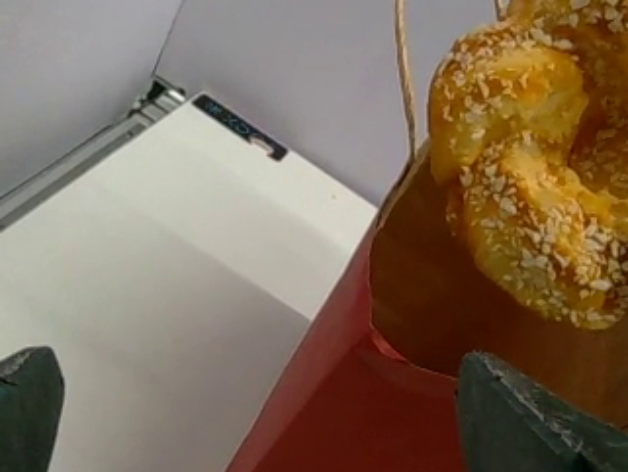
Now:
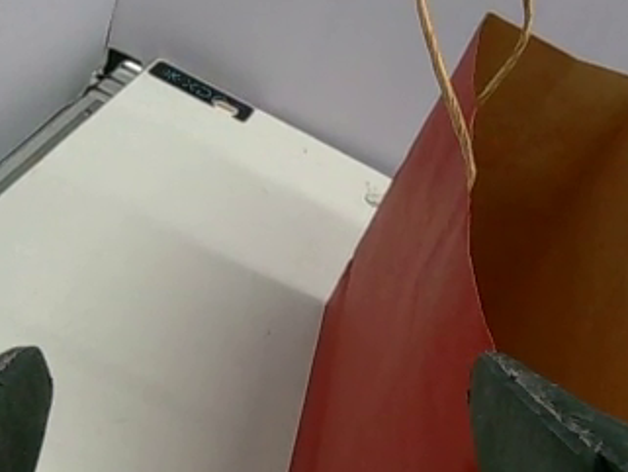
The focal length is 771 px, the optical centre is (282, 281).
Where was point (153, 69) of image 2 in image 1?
[196, 101]
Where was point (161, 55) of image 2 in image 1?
[204, 89]
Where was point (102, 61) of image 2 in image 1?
[147, 88]
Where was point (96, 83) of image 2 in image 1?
[140, 107]
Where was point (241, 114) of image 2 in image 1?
[276, 154]
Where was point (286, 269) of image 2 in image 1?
[306, 308]
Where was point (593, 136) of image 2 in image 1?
hidden
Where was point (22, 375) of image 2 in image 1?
on the gripper
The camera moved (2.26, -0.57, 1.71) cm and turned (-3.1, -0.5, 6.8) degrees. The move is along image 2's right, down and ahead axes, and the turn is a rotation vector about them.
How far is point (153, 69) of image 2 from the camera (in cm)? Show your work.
Match in image 1: (196, 101)
Lens distortion: small
Without the rotation = (196, 101) rotated by (3.1, 0.5, -6.8) degrees = (178, 68)
Parallax in x = 178 - 153 = 25 px
Pixels from centre = 178 - 282 = -104 px
Depth = (focal length × move right - pixels from centre × move ahead) / parallax = (771 × 2.26 - (-104) × 1.71) / 25 = (1742.46 - (-177.84)) / 25 = 1920.3 / 25 = 76.8 cm
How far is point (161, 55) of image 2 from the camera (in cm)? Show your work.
Match in image 1: (204, 89)
Lens distortion: small
Without the rotation = (204, 89) rotated by (3.1, 0.5, -6.8) degrees = (185, 55)
Parallax in x = 185 - 161 = 24 px
Pixels from centre = 185 - 282 = -97 px
Depth = (focal length × move right - pixels from centre × move ahead) / parallax = (771 × 2.26 - (-97) × 1.71) / 24 = (1742.46 - (-165.87)) / 24 = 1908.33 / 24 = 79.5 cm
